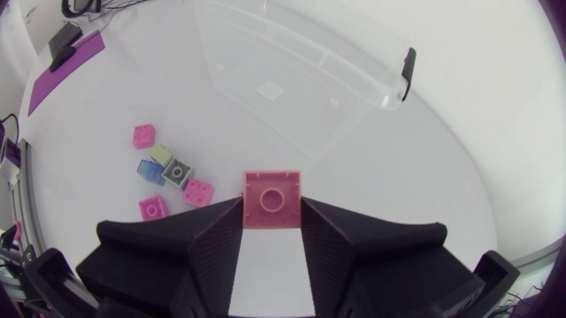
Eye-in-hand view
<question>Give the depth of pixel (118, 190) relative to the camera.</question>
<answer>around 8.8 in</answer>
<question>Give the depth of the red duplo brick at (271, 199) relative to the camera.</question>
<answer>around 3.9 in</answer>
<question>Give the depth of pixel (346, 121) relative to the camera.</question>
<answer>around 7.6 in</answer>
